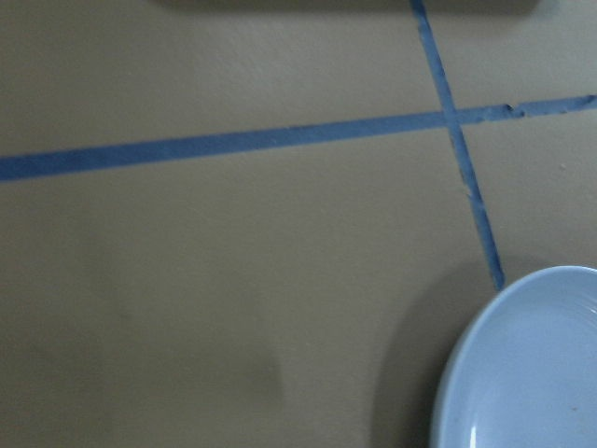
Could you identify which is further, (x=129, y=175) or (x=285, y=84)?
(x=285, y=84)

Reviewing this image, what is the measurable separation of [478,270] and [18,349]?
228 millimetres

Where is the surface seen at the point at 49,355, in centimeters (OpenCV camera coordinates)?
(-9.7, 5.0, 16.9)

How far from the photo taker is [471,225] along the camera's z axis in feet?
0.832

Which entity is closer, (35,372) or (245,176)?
(35,372)

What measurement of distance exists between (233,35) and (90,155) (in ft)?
0.305

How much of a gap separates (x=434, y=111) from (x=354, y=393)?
0.542 ft

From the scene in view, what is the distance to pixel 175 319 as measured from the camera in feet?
0.618

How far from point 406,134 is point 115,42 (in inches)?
6.17

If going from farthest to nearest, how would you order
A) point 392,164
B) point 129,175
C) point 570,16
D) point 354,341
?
point 570,16
point 392,164
point 354,341
point 129,175

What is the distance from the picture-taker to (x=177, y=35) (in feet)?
0.687

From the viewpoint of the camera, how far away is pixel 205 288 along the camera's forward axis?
19.5 centimetres

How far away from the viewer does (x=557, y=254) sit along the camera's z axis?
273 millimetres

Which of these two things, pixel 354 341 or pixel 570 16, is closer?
pixel 354 341

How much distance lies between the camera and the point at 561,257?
10.76 inches

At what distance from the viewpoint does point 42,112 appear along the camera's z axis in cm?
18.3

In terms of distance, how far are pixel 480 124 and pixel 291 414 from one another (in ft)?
0.661

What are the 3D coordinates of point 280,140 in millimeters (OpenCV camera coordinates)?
(-9, -44, 220)

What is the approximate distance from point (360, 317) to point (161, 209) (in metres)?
0.110

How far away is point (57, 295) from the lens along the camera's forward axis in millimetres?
174

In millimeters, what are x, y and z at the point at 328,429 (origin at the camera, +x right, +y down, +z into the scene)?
(14, 96, 204)

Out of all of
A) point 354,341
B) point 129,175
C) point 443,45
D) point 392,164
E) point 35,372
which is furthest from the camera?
point 443,45

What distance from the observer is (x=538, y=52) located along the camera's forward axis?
297 mm
